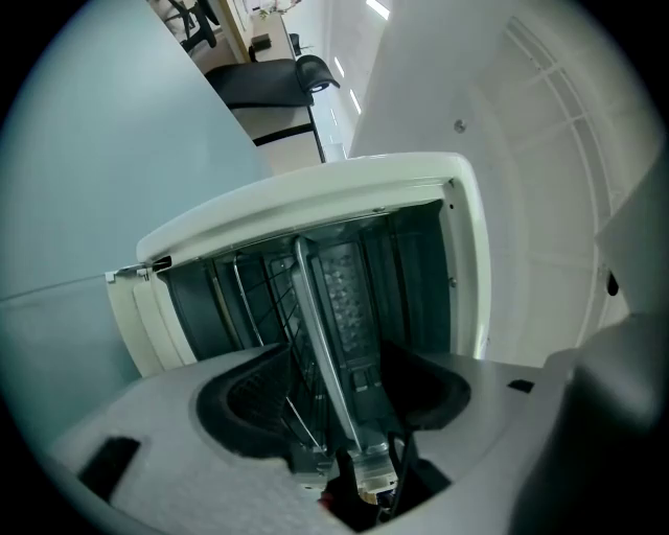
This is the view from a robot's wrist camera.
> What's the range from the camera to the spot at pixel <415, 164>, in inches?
2.8in.
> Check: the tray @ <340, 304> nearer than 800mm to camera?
Yes.
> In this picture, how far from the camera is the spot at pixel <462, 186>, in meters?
0.072m.
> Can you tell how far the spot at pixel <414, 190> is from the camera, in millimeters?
77mm.
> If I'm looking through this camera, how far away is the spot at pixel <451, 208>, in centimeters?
8.1cm.
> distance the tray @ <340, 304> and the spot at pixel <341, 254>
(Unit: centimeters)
11.0cm.
